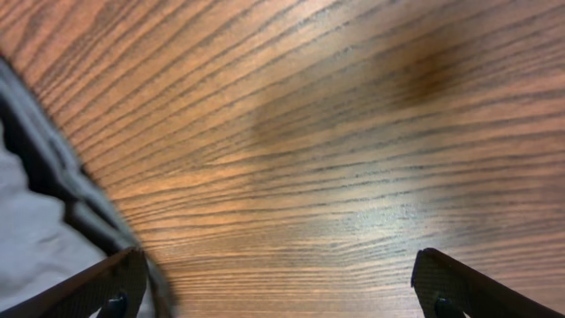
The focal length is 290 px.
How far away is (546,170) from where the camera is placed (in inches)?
4.98

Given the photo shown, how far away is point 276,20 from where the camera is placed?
5.23 inches

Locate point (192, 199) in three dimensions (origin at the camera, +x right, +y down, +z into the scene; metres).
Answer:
(-0.060, 0.028, 0.197)

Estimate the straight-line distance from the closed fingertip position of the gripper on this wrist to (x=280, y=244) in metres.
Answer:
0.099

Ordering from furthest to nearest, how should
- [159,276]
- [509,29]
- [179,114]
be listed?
[159,276], [179,114], [509,29]

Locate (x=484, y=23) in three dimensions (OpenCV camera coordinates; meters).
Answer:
(0.080, -0.053, 0.111)

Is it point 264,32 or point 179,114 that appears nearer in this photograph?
point 264,32

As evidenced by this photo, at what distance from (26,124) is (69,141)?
0.127 ft

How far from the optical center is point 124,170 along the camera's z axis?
0.671 ft

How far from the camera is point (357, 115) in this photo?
0.141 meters

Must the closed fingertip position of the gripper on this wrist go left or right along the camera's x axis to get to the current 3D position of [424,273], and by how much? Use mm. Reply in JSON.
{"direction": "right", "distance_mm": 46}

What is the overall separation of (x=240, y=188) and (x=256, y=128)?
0.043 m

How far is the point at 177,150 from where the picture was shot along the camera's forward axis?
0.599 ft

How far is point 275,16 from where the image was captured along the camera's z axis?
132 mm

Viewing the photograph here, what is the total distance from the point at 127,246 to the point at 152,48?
171 mm

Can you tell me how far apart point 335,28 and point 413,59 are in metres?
0.036

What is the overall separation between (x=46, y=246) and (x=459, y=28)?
14.81 inches

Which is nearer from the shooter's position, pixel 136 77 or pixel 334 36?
pixel 334 36

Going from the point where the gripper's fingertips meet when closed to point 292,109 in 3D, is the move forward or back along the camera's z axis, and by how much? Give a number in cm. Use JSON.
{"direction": "forward", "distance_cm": 5.4}

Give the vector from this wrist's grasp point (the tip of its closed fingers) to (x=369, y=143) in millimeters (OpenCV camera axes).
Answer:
(45, -42, 50)

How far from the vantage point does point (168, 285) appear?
25.0cm

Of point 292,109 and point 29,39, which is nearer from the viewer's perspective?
point 292,109

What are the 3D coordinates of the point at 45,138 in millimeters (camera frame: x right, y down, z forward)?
(-177, -15, 214)

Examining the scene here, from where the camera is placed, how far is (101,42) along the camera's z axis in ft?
0.541

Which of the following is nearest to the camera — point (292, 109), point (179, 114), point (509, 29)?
point (509, 29)

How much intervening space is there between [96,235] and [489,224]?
11.40 inches

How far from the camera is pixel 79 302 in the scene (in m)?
0.064
